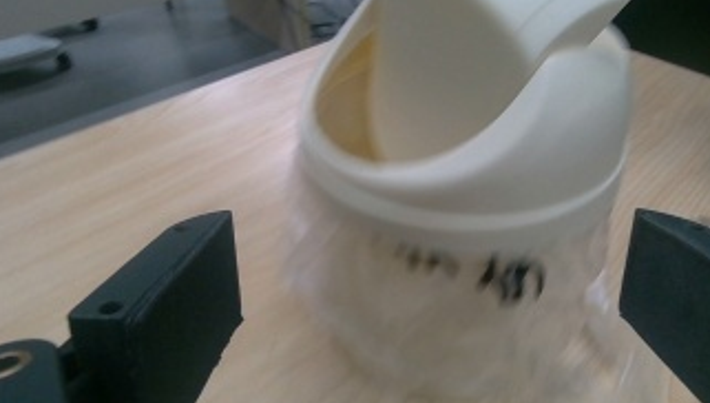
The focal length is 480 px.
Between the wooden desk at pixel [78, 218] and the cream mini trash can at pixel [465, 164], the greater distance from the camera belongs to the wooden desk.
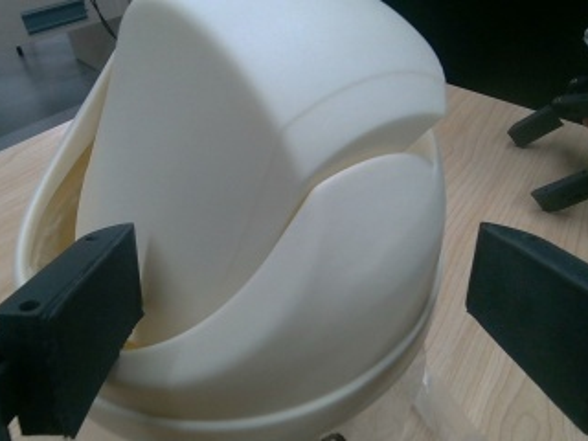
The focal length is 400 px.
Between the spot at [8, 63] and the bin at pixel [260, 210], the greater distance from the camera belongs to the spot at [8, 63].
